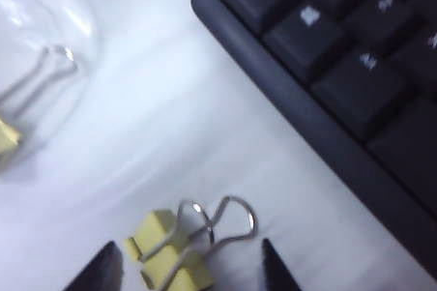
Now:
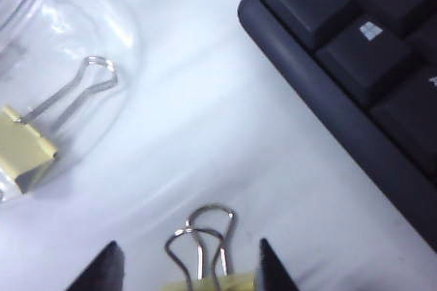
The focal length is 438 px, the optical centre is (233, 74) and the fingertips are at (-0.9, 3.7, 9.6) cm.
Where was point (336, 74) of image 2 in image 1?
[281, 56]
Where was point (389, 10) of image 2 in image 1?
out of view
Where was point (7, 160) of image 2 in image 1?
out of view
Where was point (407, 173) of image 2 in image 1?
[342, 141]
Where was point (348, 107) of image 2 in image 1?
[292, 86]
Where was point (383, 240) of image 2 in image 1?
[323, 201]
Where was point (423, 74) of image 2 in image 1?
[356, 53]
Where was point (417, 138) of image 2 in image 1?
[350, 110]
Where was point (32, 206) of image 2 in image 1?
out of view
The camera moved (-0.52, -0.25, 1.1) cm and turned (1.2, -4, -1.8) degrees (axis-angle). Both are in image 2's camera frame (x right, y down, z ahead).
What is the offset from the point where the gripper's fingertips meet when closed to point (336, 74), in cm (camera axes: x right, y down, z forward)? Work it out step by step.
In image 1: (281, 56)
Lens distortion: small
Without the rotation = (281, 56) rotated by (-1.2, 4, 1.8) degrees = (313, 67)
Disparity in x = 313 − 336 = -23 px
Pixels from centre = 313 − 233 = 80 px
Depth = (focal length × move right − pixels from centre × move ahead) / disparity = (438 × (-0.52) − 80 × 1.1) / (-23) = (-227.76 − 88) / (-23) = -315.76 / (-23) = 13.7 cm
Right of the camera = (x − centre x) × depth / focal length = (336 − 233) × 13.7 / 438 = 3.2 cm
Down from the camera = (y − centre y) × depth / focal length = (74 − 74) × 13.7 / 438 = 0.0 cm
Offset = (right, down, depth) − fingertips = (3.2, 0.0, 13.7) − (-0.9, 3.7, 9.6) = (4.1, -3.7, 4.1) cm
Between the fingers? no
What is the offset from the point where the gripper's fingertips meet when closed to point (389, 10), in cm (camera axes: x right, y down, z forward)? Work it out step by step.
In image 1: out of view, so can't triangulate
Depth ≈ 13.2 cm
Right of the camera = (x − centre x) × depth / focal length = (389 − 233) × 13.2 / 438 = 4.7 cm
Down from the camera = (y − centre y) × depth / focal length = (10 − 74) × 13.2 / 438 = -1.9 cm
Offset = (right, down, depth) − fingertips = (4.7, -1.9, 13.2) − (-0.9, 3.7, 9.6) = (5.6, -5.6, 3.6) cm
Between the fingers? no
